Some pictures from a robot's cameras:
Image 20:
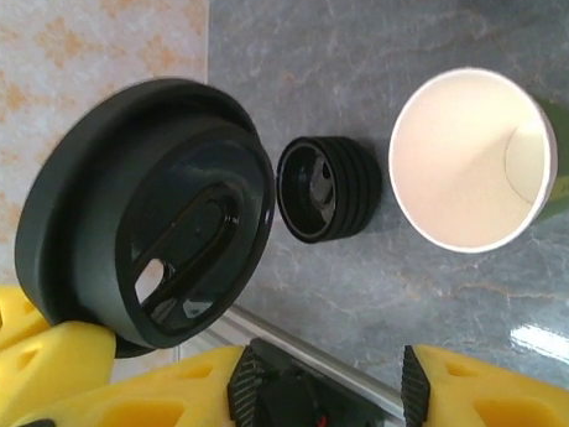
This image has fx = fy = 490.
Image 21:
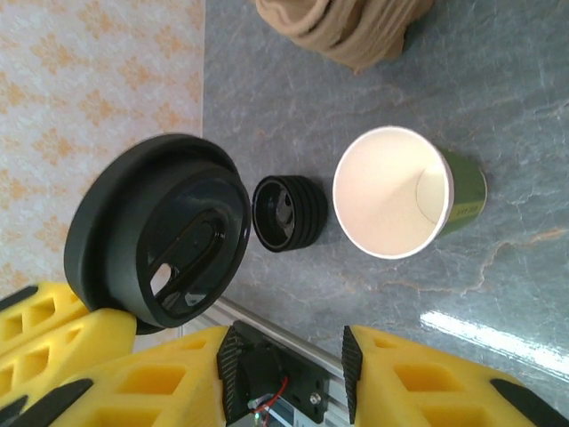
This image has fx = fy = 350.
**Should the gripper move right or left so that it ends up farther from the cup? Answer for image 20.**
left

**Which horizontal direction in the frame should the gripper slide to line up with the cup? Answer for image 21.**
right

